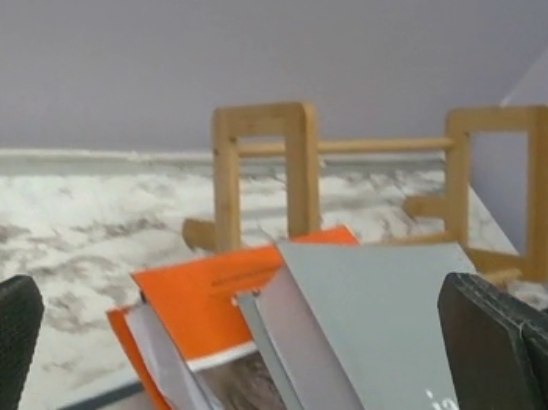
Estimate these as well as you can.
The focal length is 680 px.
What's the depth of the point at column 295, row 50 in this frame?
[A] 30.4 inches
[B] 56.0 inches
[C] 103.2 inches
[A]
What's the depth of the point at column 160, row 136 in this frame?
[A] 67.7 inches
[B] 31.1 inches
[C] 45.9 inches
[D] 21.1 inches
[B]
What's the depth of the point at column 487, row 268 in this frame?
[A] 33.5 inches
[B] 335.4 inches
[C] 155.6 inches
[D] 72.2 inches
[A]
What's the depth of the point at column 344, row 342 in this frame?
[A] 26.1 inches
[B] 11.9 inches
[B]
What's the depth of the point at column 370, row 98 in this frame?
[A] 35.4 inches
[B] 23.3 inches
[A]
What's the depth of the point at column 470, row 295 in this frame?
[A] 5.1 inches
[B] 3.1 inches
[A]
